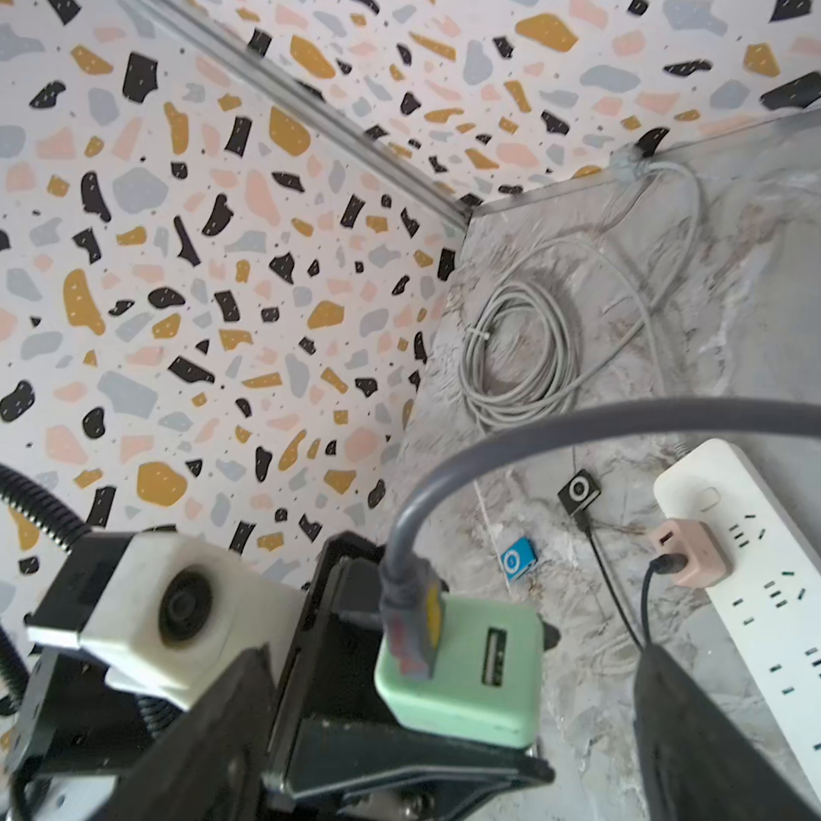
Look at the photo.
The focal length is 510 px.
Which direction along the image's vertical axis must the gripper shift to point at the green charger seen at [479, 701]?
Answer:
Down
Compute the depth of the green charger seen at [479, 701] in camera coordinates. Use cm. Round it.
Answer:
11 cm
